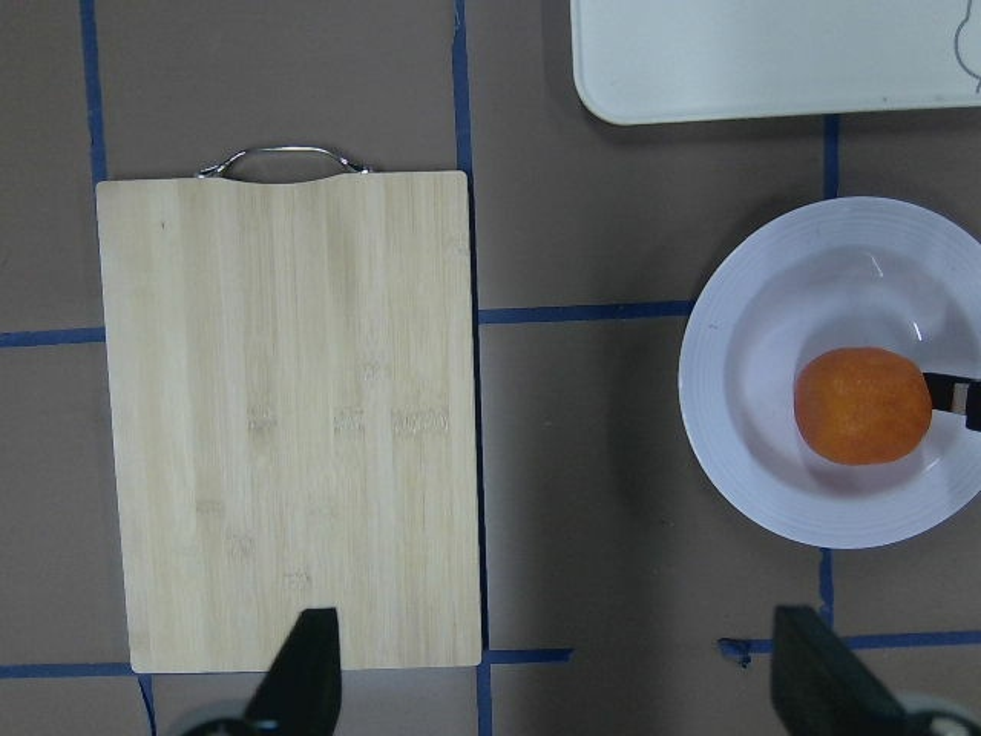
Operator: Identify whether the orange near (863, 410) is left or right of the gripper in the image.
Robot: Right.
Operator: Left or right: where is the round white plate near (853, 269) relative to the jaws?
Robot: Right.
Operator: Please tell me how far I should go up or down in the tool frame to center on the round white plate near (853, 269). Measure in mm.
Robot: 89 millimeters up.
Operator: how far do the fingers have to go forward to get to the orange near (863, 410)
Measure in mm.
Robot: Approx. 256 millimeters.
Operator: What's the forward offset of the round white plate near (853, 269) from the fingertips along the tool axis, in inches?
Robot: Approx. 12.1 inches.
